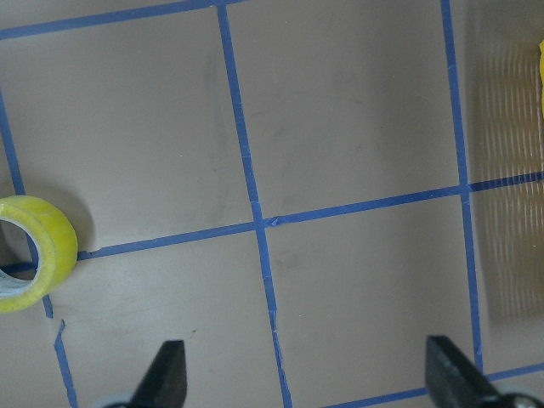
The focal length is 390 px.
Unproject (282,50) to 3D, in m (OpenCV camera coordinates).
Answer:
(0.006, -0.157, 0.410)

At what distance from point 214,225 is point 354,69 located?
8.89 inches

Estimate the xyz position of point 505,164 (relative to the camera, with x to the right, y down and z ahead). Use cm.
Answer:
(25.8, -4.2, 44.4)

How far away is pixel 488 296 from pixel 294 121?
30.8 centimetres

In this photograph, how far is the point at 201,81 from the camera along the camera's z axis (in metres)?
0.408

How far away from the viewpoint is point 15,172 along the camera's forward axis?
0.411m

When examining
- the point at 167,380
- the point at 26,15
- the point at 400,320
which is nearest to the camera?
the point at 167,380

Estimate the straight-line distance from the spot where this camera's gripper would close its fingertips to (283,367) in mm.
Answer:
330

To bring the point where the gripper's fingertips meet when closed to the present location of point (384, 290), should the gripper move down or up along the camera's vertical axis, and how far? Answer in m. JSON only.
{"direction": "down", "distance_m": 0.043}

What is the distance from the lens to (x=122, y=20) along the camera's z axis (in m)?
0.395

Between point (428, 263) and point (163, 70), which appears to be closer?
point (163, 70)

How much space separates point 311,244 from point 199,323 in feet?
0.511

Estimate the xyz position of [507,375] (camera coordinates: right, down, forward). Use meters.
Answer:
(0.285, 0.215, 0.482)

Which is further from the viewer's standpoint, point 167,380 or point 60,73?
point 60,73

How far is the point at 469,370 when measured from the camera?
0.118 metres

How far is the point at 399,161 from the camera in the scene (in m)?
0.435

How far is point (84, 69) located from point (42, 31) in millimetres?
54

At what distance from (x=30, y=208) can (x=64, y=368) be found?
19.3cm

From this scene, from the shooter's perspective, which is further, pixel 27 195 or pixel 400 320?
pixel 400 320

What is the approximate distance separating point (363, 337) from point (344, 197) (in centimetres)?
16.9

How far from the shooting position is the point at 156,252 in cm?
43.1

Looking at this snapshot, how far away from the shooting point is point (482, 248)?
0.456 metres

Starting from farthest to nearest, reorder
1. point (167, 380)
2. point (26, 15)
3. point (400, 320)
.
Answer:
point (400, 320)
point (26, 15)
point (167, 380)

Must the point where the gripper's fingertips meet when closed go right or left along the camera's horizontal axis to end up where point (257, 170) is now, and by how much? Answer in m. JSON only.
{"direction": "left", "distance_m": 0.032}

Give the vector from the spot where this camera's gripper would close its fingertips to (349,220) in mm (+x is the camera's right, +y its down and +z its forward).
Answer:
(71, -39, 281)

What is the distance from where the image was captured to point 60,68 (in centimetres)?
39.8

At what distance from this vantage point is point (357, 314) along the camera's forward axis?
1.500 ft
